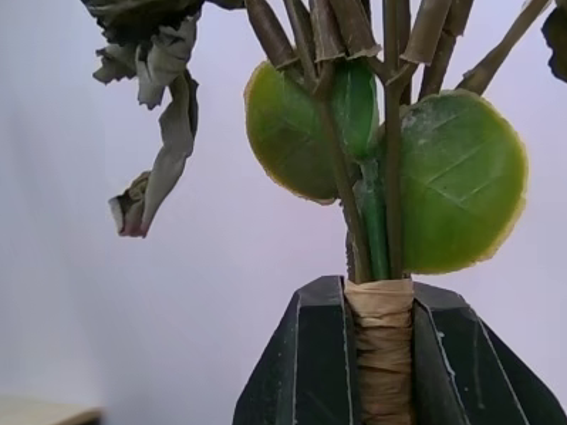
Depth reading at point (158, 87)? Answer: 114 millimetres
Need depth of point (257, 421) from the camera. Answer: 64 millimetres
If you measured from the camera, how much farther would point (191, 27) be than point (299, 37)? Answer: 27 millimetres
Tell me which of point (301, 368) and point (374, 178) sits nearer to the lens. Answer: Point (301, 368)
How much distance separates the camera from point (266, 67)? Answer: 101 millimetres
